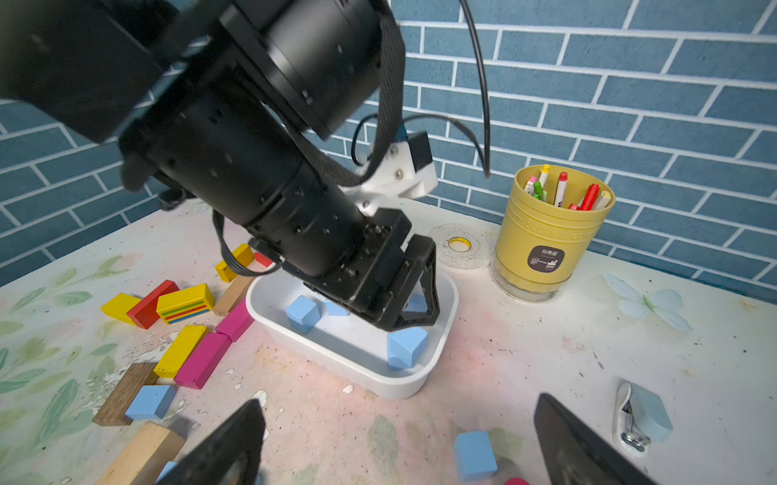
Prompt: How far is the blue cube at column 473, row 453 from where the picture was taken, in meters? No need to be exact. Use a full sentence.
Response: The depth at the blue cube at column 473, row 453 is 0.25 meters.

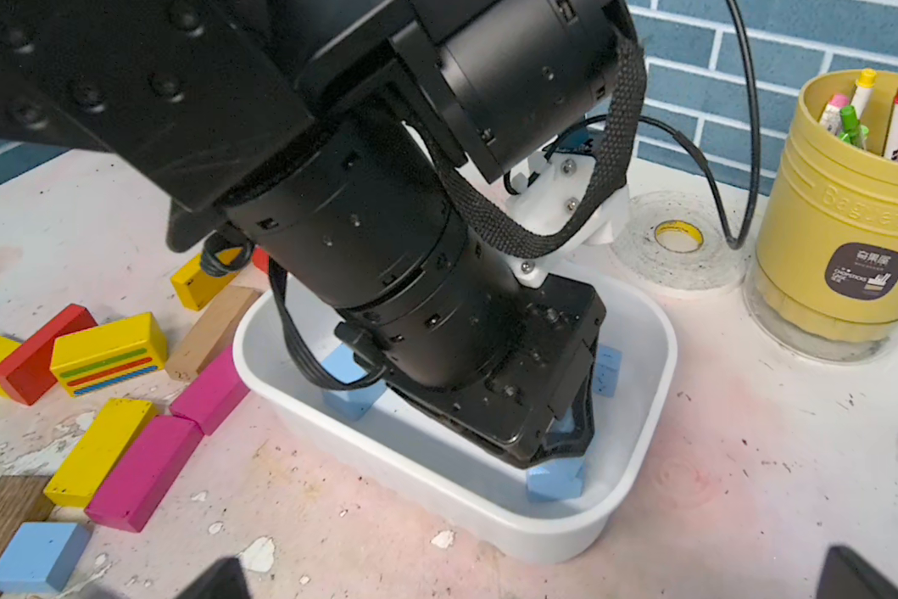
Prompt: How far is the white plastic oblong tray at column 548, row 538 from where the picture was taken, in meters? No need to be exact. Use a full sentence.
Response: The depth at the white plastic oblong tray at column 548, row 538 is 0.27 meters.

